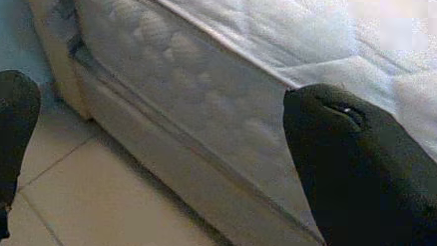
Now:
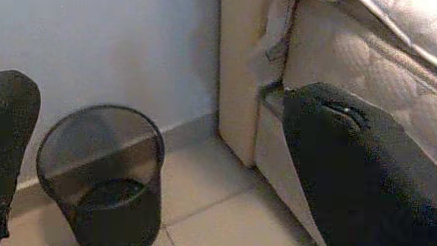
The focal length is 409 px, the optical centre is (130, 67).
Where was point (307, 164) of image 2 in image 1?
on the gripper
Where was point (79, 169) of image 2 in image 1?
out of view
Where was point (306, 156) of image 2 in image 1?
on the gripper
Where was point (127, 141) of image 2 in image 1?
out of view
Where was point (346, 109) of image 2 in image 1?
on the gripper
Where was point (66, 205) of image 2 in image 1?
out of view
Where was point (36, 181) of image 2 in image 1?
out of view
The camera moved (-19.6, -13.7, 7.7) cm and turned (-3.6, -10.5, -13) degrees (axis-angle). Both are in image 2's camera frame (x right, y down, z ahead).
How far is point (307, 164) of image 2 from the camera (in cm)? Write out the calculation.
In image 1: it moves with the camera, so can't triangulate
Depth ≈ 8.8 cm
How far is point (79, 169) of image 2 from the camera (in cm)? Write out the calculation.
In image 1: out of view, so can't triangulate
Depth ≈ 95.5 cm
